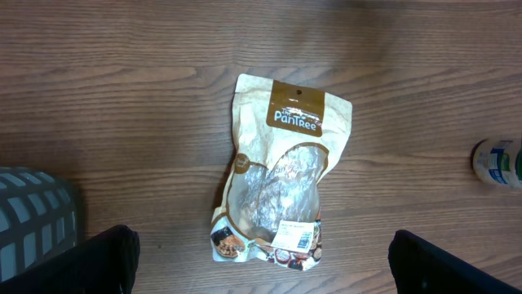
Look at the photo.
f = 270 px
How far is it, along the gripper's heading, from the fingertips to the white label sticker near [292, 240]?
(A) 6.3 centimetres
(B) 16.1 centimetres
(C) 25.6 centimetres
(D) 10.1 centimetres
(B) 16.1 centimetres
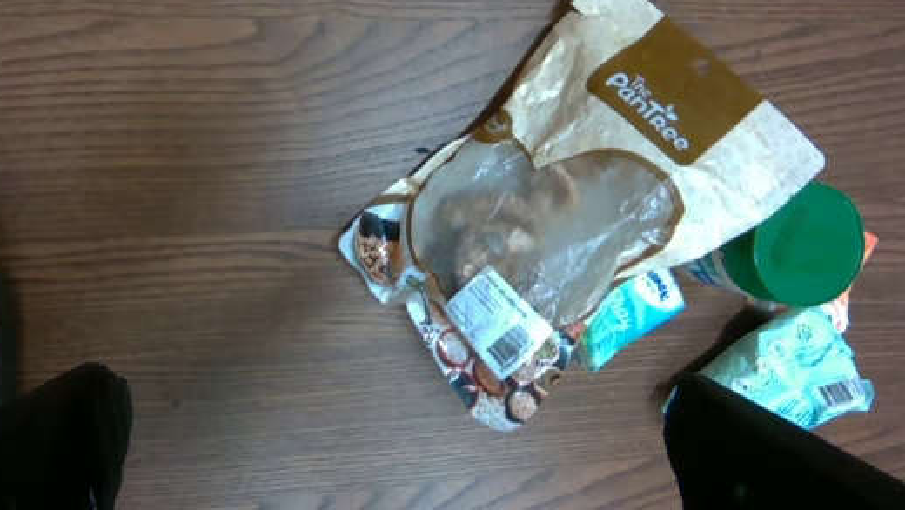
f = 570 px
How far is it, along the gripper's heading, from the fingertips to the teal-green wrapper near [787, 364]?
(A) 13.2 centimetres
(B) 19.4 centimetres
(B) 19.4 centimetres
